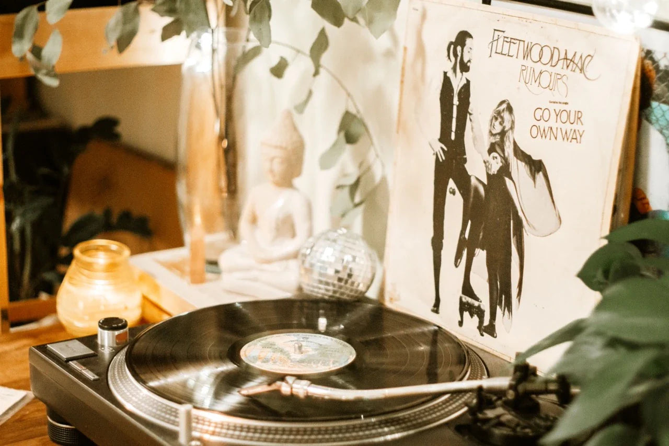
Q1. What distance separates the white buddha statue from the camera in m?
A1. 1.36

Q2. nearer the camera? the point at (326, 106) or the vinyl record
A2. vinyl record

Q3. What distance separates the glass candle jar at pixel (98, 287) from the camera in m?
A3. 1.34

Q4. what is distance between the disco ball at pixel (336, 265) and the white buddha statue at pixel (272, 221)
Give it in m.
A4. 0.12

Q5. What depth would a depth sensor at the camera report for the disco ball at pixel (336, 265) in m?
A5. 1.27

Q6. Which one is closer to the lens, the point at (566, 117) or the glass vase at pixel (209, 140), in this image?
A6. point at (566, 117)

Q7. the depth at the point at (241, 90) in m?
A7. 1.37

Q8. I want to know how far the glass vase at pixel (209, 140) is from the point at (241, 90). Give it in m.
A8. 0.07

